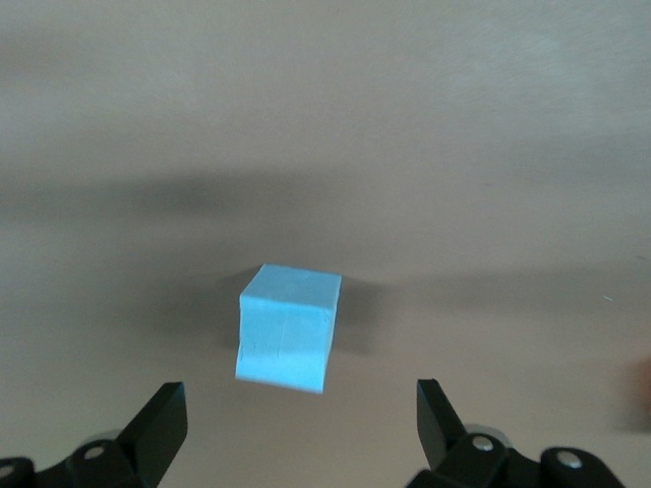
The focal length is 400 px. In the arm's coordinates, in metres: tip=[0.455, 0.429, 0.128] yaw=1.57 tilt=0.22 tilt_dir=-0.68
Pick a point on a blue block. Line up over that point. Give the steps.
Blue block: at (288, 327)
Going straight down, the gripper lands at: (322, 320)
Offset right in the image ≈ -0.020 m
Offset up in the image ≈ -0.005 m
Image right, in the arm's axes = (cos(yaw), sin(yaw)) = (cos(1.57), sin(1.57)) = (0.001, 1.000)
Image up, in the arm's axes = (-sin(yaw), cos(yaw)) = (-1.000, 0.001)
Move = offset right * image right + offset up * image up = -0.020 * (0.001, 1.000) + (-0.005) * (-1.000, 0.001) = (0.005, -0.020) m
New position = tip + move = (0.455, 0.429) + (0.005, -0.020) = (0.460, 0.409) m
Distance to move = sqrt(0.005^2 + (-0.020)^2) = 0.021 m
Already lined up (within 0.02 m)? 0.021 >= 0.02, so no
